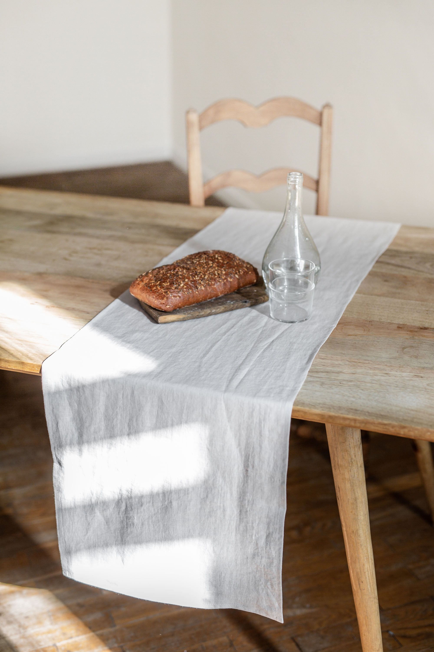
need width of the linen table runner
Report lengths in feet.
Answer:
1.6
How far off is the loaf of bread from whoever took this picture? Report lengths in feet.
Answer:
6.1
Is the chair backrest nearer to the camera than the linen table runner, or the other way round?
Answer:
linen table runner
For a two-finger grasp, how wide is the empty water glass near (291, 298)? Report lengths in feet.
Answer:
0.3
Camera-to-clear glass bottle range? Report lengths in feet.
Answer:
6.2
